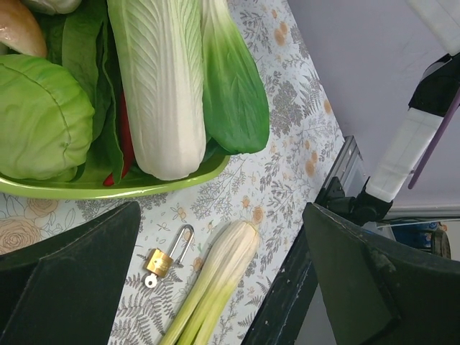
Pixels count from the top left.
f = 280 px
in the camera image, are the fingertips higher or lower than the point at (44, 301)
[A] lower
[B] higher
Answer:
B
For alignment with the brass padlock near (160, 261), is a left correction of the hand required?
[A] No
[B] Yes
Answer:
B
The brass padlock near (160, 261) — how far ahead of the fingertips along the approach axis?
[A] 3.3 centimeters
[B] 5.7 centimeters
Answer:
B
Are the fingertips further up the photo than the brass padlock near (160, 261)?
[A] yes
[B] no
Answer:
A
